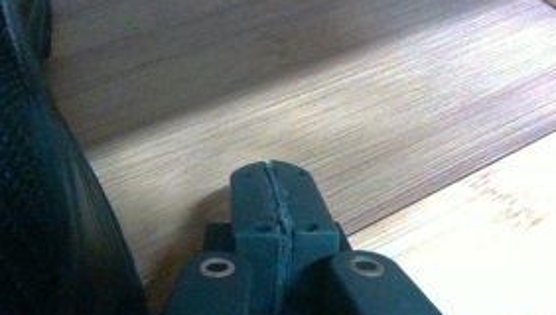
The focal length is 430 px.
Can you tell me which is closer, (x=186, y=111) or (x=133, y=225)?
(x=133, y=225)

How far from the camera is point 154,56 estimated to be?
148mm

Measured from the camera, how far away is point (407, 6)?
17.8cm

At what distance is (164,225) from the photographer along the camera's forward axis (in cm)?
11.1

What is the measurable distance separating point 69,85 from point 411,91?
0.114 metres

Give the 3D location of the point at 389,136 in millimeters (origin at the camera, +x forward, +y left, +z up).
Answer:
(138, -34, 6)

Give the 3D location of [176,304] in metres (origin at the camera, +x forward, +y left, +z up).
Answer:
(0.059, 0.015, -0.021)

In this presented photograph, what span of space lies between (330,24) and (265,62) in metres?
0.033

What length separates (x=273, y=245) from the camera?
75mm

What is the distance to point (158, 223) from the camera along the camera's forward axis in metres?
0.111

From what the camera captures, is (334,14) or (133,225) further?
(334,14)

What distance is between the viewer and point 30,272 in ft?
0.241

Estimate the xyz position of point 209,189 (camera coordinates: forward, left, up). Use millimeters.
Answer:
(119, 19, -9)

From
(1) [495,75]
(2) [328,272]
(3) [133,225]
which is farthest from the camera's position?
(1) [495,75]

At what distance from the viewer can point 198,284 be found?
0.064 metres

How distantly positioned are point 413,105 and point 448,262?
5.5cm

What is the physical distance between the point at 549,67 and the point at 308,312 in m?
0.136

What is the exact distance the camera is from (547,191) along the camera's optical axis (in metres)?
0.131

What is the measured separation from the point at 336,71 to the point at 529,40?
0.076 meters

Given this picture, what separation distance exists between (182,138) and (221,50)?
42 mm

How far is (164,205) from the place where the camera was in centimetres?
11.5

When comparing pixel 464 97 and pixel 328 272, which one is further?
pixel 464 97

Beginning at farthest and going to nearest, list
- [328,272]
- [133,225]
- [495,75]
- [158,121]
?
[495,75] > [158,121] > [133,225] > [328,272]
